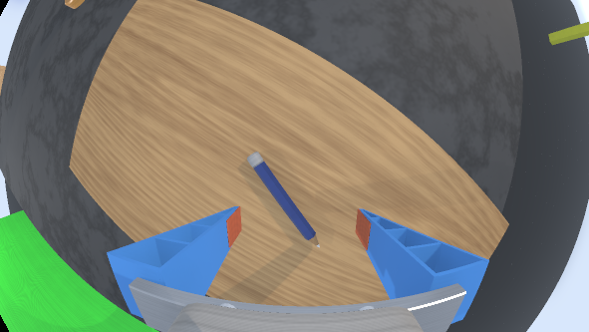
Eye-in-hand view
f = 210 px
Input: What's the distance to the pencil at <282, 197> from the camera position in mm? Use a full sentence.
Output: Judging by eye, the pencil at <282, 197> is 151 millimetres from the camera.
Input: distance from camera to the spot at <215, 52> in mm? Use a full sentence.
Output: The picture puts the spot at <215, 52> at a depth of 147 millimetres.
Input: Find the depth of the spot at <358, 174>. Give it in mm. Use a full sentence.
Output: Measured from the camera, the spot at <358, 174> is 157 millimetres away.
